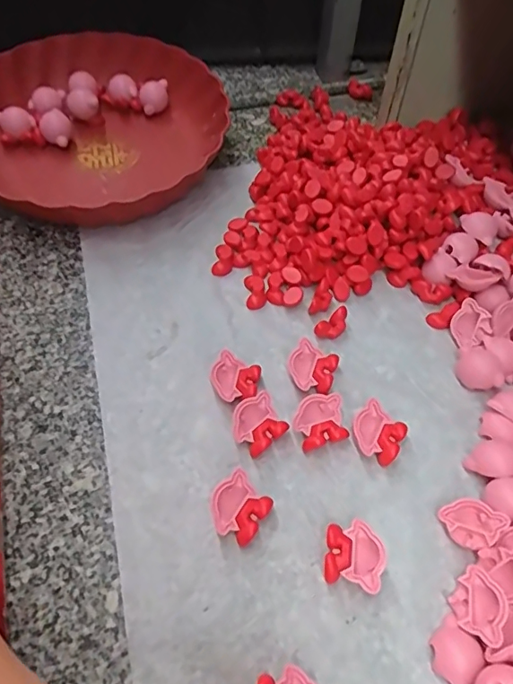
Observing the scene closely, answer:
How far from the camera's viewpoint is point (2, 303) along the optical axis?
396 mm

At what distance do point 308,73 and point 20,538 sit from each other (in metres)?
0.559

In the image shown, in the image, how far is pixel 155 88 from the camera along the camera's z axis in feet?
1.714

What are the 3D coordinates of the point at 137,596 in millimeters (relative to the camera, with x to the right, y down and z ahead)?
(-66, 142, 285)

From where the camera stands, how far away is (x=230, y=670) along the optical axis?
268mm

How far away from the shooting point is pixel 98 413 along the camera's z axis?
1.138 feet

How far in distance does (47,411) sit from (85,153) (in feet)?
0.906

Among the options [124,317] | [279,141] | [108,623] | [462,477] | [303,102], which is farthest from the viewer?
[303,102]

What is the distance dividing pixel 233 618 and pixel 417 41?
459 millimetres

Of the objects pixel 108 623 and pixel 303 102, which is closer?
pixel 108 623

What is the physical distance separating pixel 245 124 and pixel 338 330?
0.926ft

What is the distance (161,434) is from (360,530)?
13.9 cm

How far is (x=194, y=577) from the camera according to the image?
29.0cm

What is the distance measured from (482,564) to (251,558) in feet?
0.435

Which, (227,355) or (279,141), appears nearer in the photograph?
(227,355)

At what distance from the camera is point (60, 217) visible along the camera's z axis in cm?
41.2

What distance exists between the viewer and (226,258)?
1.387ft

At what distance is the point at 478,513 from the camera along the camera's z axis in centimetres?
30.4

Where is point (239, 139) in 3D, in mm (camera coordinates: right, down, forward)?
(-17, -209, 527)

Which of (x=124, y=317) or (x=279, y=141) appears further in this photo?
(x=279, y=141)

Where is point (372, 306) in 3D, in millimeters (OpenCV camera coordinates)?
(93, -28, 409)

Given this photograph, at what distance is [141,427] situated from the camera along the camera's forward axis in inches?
13.35

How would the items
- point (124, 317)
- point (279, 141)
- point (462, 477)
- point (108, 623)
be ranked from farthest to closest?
point (279, 141), point (124, 317), point (462, 477), point (108, 623)
